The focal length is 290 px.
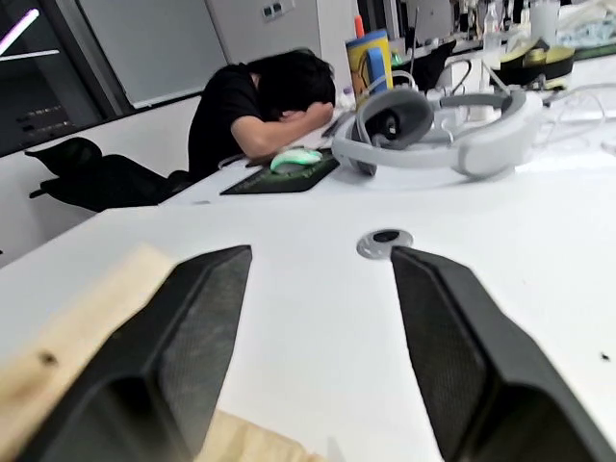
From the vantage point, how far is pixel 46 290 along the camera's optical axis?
0.43 meters

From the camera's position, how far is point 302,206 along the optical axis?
0.46 meters

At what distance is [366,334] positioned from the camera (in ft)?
0.71

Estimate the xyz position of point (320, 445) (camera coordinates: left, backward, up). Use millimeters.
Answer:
(-3, -162, -112)

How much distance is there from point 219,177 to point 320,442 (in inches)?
28.89

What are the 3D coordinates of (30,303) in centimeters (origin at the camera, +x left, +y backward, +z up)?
(39.8, -40.8, -8.4)

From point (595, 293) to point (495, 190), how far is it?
0.18 metres

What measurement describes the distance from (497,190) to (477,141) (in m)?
0.06

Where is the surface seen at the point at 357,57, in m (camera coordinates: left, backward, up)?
(-0.086, -0.580, 0.369)

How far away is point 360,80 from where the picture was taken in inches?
23.70

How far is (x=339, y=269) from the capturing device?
29.2 centimetres

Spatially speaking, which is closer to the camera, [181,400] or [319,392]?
[181,400]

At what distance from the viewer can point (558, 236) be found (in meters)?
0.25

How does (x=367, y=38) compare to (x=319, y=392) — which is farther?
(x=367, y=38)

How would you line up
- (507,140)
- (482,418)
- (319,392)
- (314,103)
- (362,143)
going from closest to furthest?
1. (482,418)
2. (319,392)
3. (507,140)
4. (362,143)
5. (314,103)

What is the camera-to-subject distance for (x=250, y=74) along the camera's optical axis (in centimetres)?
102.0

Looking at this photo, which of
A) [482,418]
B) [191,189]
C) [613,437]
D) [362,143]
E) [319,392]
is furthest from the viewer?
[191,189]

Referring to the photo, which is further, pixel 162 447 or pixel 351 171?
pixel 351 171

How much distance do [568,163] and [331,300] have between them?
34.4cm

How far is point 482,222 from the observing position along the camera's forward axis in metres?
0.29

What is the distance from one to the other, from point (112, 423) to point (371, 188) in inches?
17.32

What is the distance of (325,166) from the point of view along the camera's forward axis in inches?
24.30

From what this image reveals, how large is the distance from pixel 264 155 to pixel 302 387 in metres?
0.76
